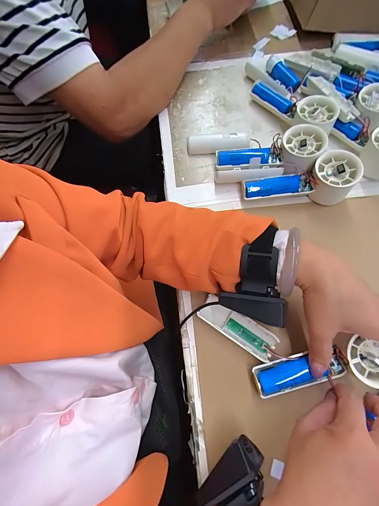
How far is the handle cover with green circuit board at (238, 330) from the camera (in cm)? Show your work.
Endpoints: (200, 310), (272, 359)
True size ≈ 10.5 cm
Size in pixels = √((272 - 200)² + (359 - 310)²) = 87 px
Focal length ≈ 250 px
Depth = focal length × true size / size in pixels = 250 × 10.5 / 87 = 30.2 cm
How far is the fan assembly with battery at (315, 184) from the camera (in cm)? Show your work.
Endpoints: (244, 199), (358, 157)
True size ≈ 17.1 cm
Size in pixels = √((358 - 244)² + (199 - 157)²) = 121 px
Depth = focal length × true size / size in pixels = 250 × 17.1 / 121 = 35.3 cm
